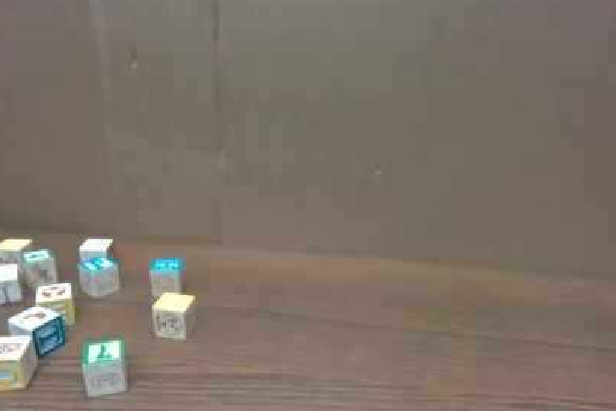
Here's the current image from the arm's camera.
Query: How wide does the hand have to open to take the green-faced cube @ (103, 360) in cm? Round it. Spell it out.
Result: three centimetres
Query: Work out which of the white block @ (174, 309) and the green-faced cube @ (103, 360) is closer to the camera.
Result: the green-faced cube
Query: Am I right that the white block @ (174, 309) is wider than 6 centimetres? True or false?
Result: false
